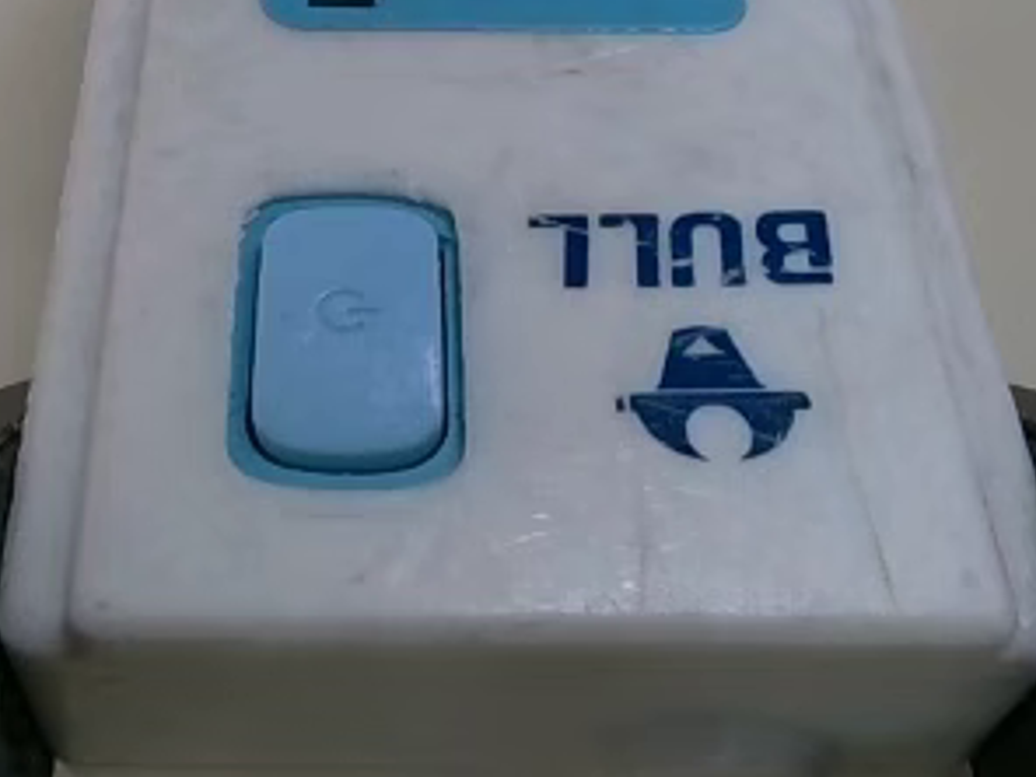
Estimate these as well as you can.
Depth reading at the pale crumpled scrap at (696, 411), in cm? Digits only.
pale crumpled scrap not visible

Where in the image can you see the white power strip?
(523, 138)

